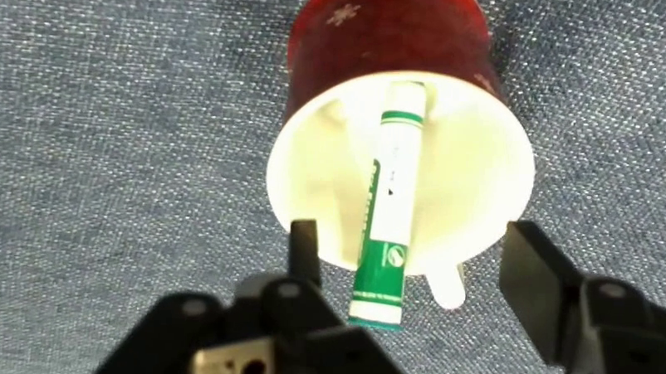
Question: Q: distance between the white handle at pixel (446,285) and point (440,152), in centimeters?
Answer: 5.6

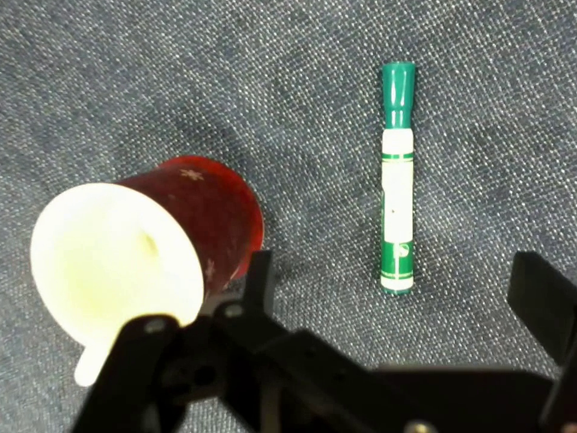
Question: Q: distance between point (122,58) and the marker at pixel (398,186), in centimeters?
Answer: 18.5

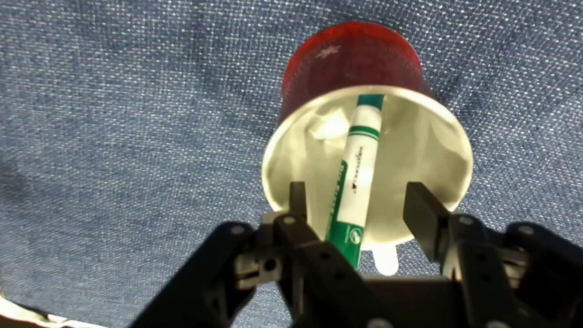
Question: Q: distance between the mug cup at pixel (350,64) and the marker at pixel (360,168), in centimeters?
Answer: 4.8

